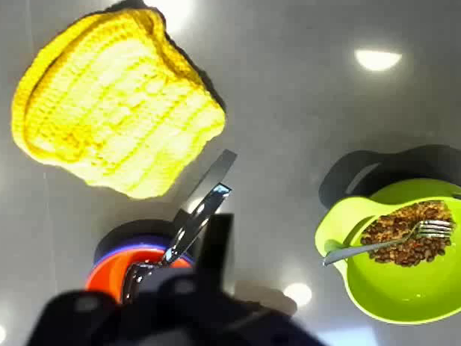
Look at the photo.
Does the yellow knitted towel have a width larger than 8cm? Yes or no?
yes

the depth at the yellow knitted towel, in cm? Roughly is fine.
about 54cm

